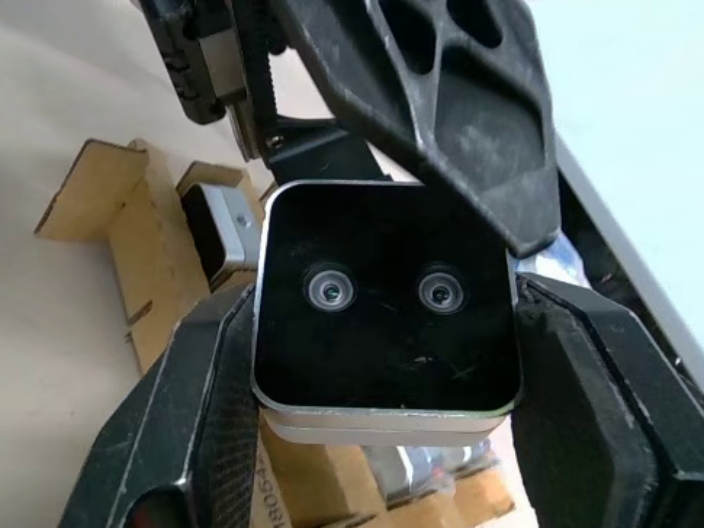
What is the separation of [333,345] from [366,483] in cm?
13.5

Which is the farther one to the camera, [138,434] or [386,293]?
[386,293]

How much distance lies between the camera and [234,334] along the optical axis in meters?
0.082

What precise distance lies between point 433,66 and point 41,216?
0.198 meters

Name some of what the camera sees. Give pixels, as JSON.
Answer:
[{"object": "cardboard divider tray", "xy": [305, 514]}]

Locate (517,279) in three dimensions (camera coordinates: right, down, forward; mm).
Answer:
(26, 2, 92)

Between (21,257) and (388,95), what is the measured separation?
7.15 inches

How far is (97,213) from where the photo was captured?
0.707 ft

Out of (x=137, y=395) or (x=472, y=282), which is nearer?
(x=137, y=395)

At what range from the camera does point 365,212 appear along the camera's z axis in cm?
9.4

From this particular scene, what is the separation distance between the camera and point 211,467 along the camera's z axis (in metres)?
0.061

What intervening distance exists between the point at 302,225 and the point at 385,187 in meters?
0.015

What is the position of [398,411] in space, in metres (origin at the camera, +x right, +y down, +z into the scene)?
(0.007, 0.022, 0.087)

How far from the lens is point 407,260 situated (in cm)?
9.3

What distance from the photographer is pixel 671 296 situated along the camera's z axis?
0.784m

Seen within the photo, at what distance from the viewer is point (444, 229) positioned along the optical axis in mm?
91

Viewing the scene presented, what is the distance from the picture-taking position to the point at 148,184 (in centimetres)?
21.5

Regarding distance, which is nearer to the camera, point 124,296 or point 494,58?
point 494,58
